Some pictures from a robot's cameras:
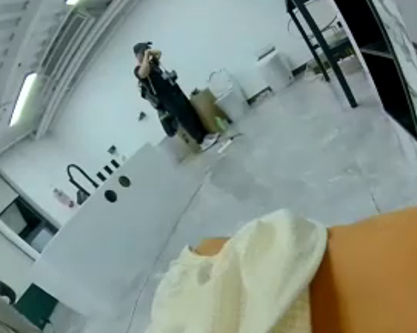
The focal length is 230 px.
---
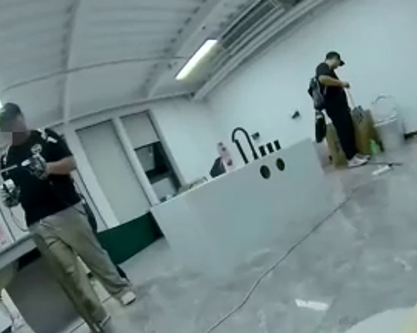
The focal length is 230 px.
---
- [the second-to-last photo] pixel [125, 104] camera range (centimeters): 455
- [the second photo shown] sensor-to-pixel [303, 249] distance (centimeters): 117
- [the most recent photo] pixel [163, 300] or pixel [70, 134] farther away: pixel [70, 134]
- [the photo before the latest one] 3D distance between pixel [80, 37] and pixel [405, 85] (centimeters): 444
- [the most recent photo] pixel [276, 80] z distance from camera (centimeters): 444
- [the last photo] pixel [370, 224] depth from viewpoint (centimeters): 105
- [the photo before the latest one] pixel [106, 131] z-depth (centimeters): 494
